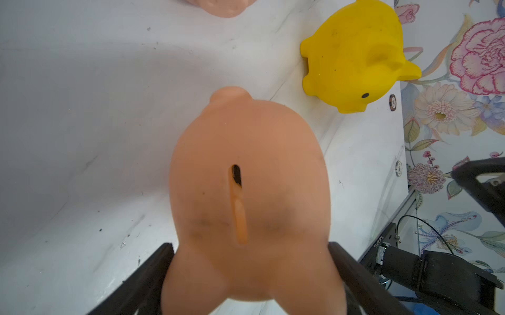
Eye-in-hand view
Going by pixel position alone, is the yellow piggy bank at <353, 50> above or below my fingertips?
Above.
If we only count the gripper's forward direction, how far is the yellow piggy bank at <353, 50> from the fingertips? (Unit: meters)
0.148 meters.
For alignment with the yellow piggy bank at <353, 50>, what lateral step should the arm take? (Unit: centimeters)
10.8 centimeters to the right.
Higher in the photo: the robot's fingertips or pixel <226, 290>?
The robot's fingertips.
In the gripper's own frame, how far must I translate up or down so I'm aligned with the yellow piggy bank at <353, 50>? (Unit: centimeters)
9.5 centimeters up.
